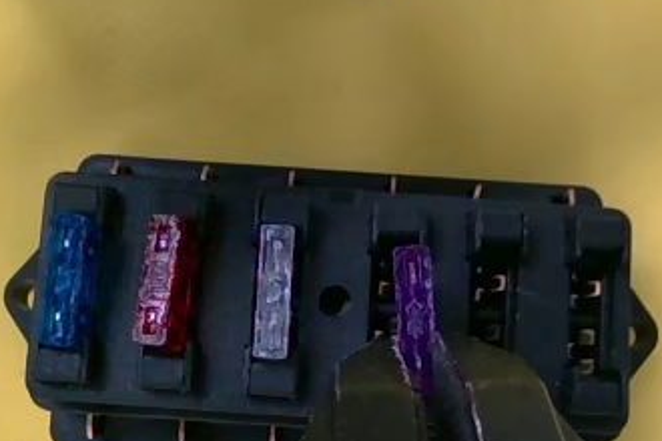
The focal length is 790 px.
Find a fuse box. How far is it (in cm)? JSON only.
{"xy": [189, 303], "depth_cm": 12.2}
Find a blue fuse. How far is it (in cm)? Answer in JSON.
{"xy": [69, 295], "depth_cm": 11.8}
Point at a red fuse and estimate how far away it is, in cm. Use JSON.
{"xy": [171, 263], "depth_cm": 11.9}
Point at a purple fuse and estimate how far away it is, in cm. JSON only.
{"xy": [412, 263], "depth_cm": 11.4}
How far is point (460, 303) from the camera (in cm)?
12.0
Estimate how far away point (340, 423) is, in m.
0.07
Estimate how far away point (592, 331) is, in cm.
12.0
